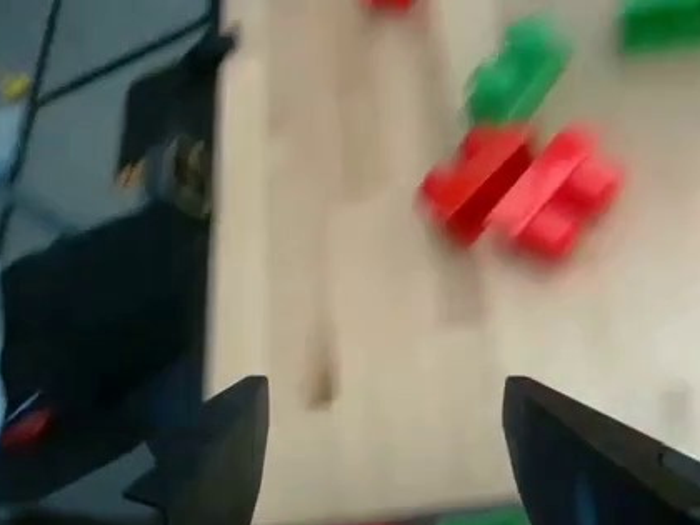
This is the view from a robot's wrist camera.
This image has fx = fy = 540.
Which side of the green brick seen at (662, 24) do I nudge, left or right, so it ends up farther from the middle of the image?
Answer:
Left
For someone facing the camera, would it be right to tell them the large green block seen at (515, 77) is on their left compared to the green brick seen at (662, 24)?
Answer:
No
In a NumPy image array indexed as img[row, col] with row 0 at the top, is the row index of the red block seen at (467, 184) larger than that of the green brick seen at (662, 24)?
Answer:
Yes
